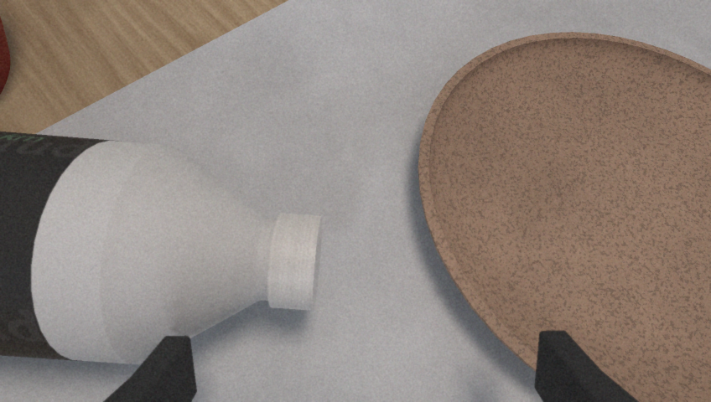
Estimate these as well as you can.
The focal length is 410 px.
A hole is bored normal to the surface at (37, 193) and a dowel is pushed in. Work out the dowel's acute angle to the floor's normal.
1 degree

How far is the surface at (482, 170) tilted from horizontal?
0 degrees

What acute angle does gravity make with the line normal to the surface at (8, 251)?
24 degrees

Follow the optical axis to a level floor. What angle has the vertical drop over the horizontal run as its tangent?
62 degrees

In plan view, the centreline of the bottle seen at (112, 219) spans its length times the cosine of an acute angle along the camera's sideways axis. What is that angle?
3 degrees

